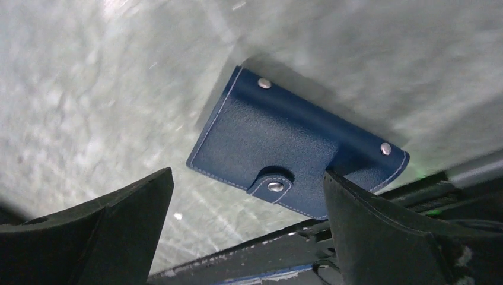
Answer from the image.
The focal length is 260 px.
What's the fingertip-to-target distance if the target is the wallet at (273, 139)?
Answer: 27 mm
